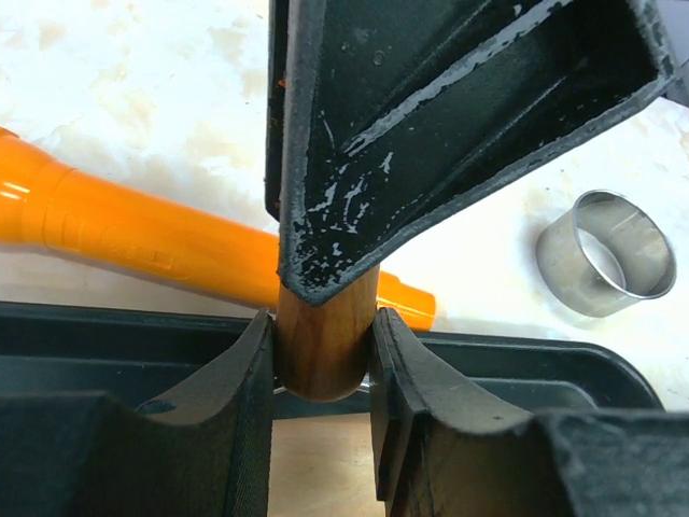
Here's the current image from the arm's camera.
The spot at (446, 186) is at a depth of 9.6cm.
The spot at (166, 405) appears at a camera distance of 7.2cm.
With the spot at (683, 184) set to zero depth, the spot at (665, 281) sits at -10.4cm.
